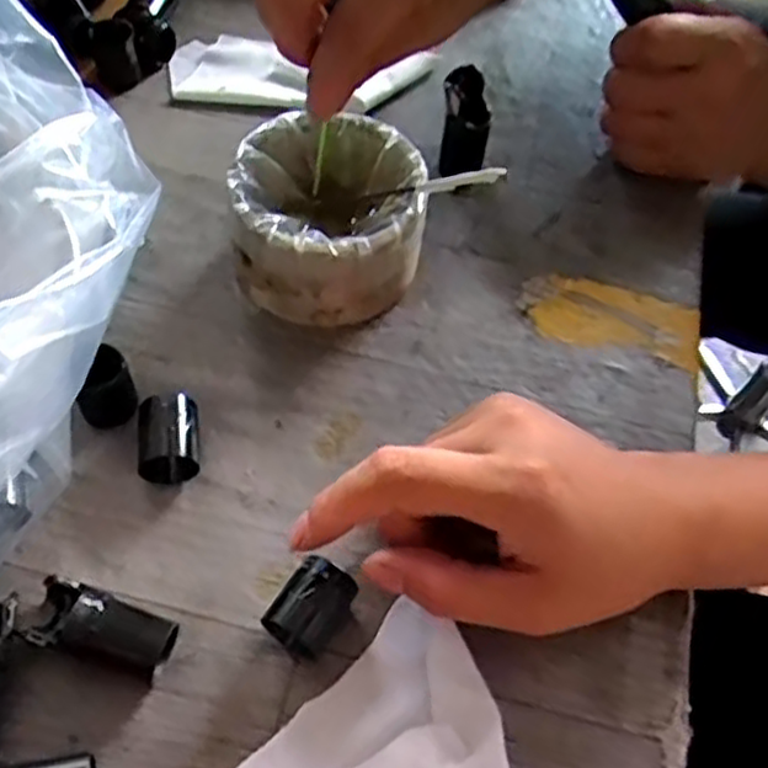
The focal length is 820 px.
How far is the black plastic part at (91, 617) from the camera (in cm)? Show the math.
Opposite edges: (45, 599), (177, 637)
Actual size ≈ 4.7 cm
Size in pixels = √((177 − 45)² + (637 − 599)²) = 137 px
Depth = focal length × actual size ÷ size in pixels = 820 × 4.7 ÷ 137 = 28.1 cm
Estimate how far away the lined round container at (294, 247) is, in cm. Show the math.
Opposite edges: (342, 113), (340, 327)
Actual size ≈ 9.5 cm
Size in pixels = √((342 − 340)² + (327 − 113)²) = 214 px
Depth = focal length × actual size ÷ size in pixels = 820 × 9.5 ÷ 214 = 36.4 cm
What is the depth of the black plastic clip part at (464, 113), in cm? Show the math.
Opposite edges: (469, 64), (463, 172)
Actual size ≈ 5.3 cm
Size in pixels = √((469 − 463)² + (172 − 64)²) = 108 px
Depth = focal length × actual size ÷ size in pixels = 820 × 5.3 ÷ 108 = 40.2 cm
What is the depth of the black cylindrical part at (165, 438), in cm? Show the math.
Opposite edges: (170, 394), (170, 485)
Actual size ≈ 3.5 cm
Size in pixels = 485 − 394 = 91 px
Depth = focal length × actual size ÷ size in pixels = 820 × 3.5 ÷ 91 = 31.5 cm
